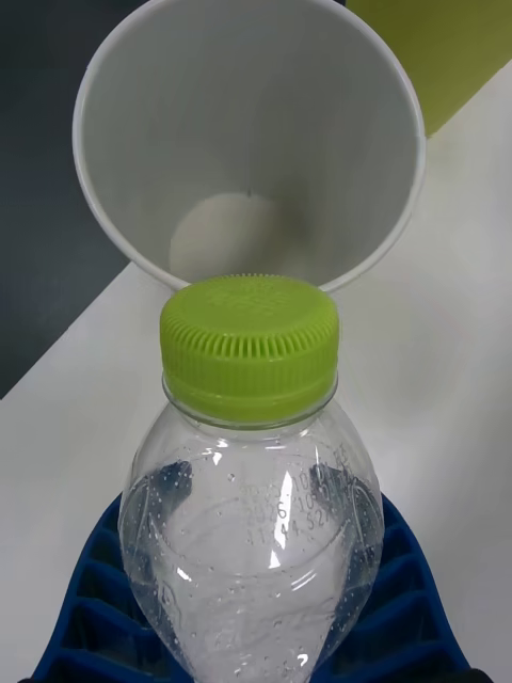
> If I drew a straight line from point (474, 540) to point (394, 73), how long would it be in inches? A rough figure will do. Answer in a sentence.
The segment joining point (474, 540) and point (394, 73) has a length of 18 inches.
> What depth would a depth sensor at the camera report for point (301, 76) in inches? A rough figure will do. Answer in a sentence.
Along the camera's viewing axis, point (301, 76) is 12 inches out.
> Does point (394, 73) or point (451, 53) sit farther from the camera? Answer in a sentence.
As for point (394, 73) and point (451, 53), the farther away is point (451, 53).
> What's the range from the camera to point (479, 94) in inches? A rough figure will do. Answer in a sentence.
Point (479, 94) is at a depth of 21 inches.
